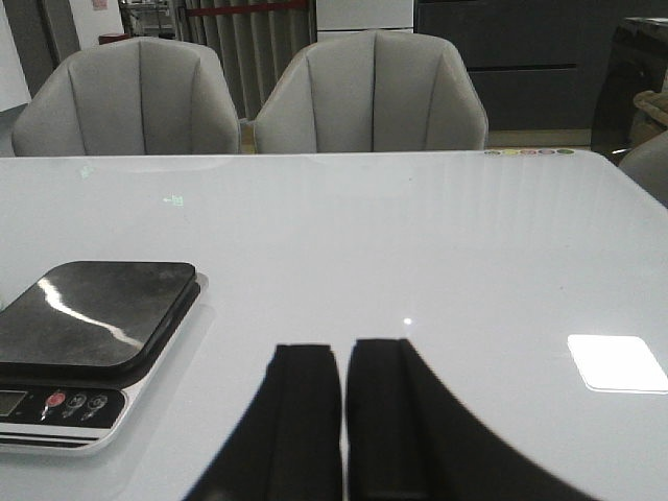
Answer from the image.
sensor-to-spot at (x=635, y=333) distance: 41 cm
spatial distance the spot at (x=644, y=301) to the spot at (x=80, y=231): 61 cm
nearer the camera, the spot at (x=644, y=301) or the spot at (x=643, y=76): the spot at (x=644, y=301)
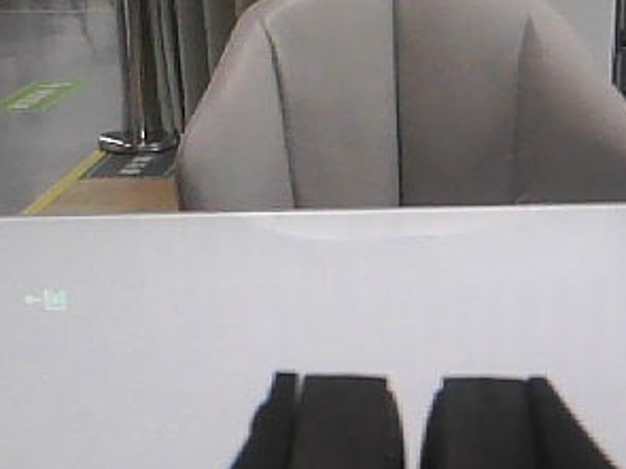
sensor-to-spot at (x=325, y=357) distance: 63 cm
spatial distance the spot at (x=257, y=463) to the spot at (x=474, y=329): 57 cm
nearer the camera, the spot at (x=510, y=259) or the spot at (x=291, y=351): the spot at (x=291, y=351)
